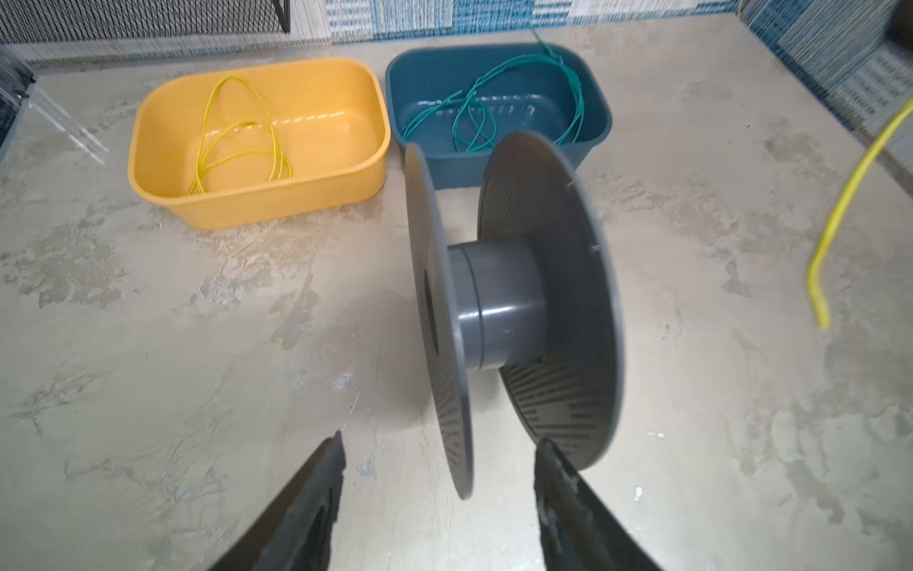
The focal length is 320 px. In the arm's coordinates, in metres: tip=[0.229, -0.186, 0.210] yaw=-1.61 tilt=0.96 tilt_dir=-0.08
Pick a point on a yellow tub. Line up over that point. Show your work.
Yellow tub: pixel (257, 193)
Spot straight below the gripper: (421, 460)
Offset right in the picture ~ -0.155 m
Offset up in the picture ~ 0.206 m
Picture right, in the arm's axes = (cos(yaw), sin(yaw)) = (cos(-1.61), sin(-1.61)) = (-0.039, -0.999)
Picture up, in the arm's axes = (-sin(yaw), cos(yaw)) = (0.999, -0.039)
Move = offset right * picture right + offset up * picture up = -0.155 * (-0.039, -0.999) + 0.206 * (0.999, -0.039) = (0.212, 0.147) m
New position = tip + move = (0.229, -0.186) + (0.212, 0.147) = (0.441, -0.039) m
Distance to move = sqrt(0.212**2 + 0.147**2) = 0.258 m
Lined up before moving (within 0.02 m)? 0.258 >= 0.02, so no
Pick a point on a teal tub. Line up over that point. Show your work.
Teal tub: pixel (600, 124)
Spot straight below the gripper: (421, 460)
Offset right in the picture ~ 0.197 m
Offset up in the picture ~ 0.309 m
Picture right, in the arm's axes = (cos(yaw), sin(yaw)) = (cos(-1.61), sin(-1.61)) = (-0.039, -0.999)
Picture up, in the arm's axes = (-sin(yaw), cos(yaw)) = (0.999, -0.039)
Move = offset right * picture right + offset up * picture up = 0.197 * (-0.039, -0.999) + 0.309 * (0.999, -0.039) = (0.301, -0.209) m
New position = tip + move = (0.229, -0.186) + (0.301, -0.209) = (0.530, -0.395) m
Distance to move = sqrt(0.301**2 + (-0.209)**2) = 0.366 m
Lined up before moving (within 0.02 m)? 0.366 >= 0.02, so no
